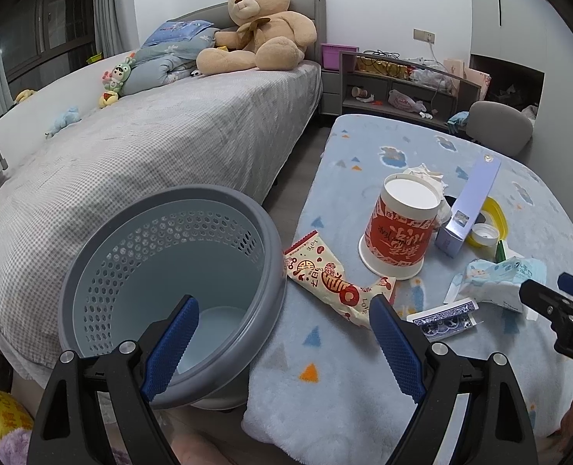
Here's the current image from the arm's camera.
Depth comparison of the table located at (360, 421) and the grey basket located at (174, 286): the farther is the grey basket.
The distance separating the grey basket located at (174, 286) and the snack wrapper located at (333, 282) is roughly 11.9 in.
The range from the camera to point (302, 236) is 10.0 in.
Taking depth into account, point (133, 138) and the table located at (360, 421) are 20.1 in apart.
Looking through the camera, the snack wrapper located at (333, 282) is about 6.8 in away.
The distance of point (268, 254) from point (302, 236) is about 2.6 in.
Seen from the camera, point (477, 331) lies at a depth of 6.2 in.
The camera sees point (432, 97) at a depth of 45.3 in.
